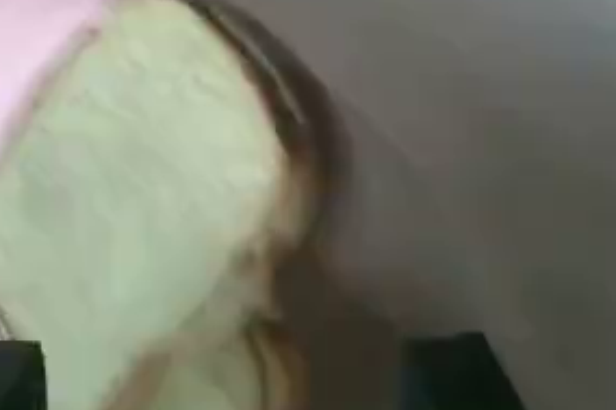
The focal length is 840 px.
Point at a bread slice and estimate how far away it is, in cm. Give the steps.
Location: (109, 231)
Edges: (23, 121), (234, 333)
Apparent span = √((234 - 23)² + (333 - 121)²) = 299 px
Physical span ≈ 10.9 cm
Distance from the camera = focal length · physical span / apparent span = 840 · 10.9 / 299 = 30.6 cm
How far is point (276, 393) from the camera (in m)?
0.268
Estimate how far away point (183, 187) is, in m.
0.272
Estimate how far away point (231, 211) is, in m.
0.262
